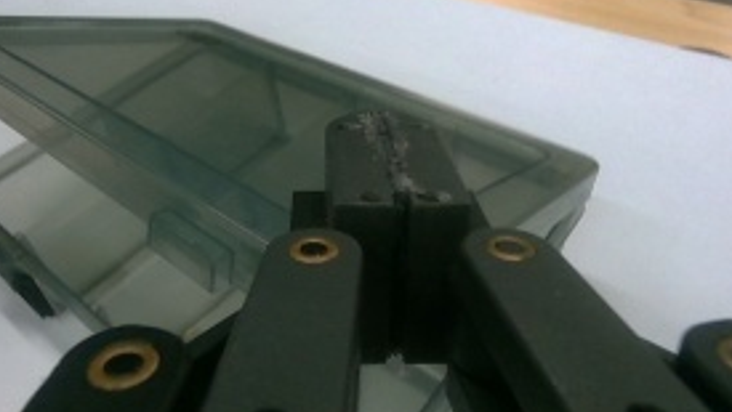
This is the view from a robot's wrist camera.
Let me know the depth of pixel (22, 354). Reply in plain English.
From where the picture was taken, pixel (22, 354) is about 0.206 meters away.

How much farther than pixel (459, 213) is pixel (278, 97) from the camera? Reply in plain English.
With pixel (459, 213) set to zero depth, pixel (278, 97) sits at 0.149 meters.

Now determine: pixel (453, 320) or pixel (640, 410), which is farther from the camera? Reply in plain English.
Of pixel (453, 320) and pixel (640, 410), the one farther from the camera is pixel (453, 320).

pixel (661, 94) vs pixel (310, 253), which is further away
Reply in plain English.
In this photo, of pixel (661, 94) and pixel (310, 253), the more distant one is pixel (661, 94).

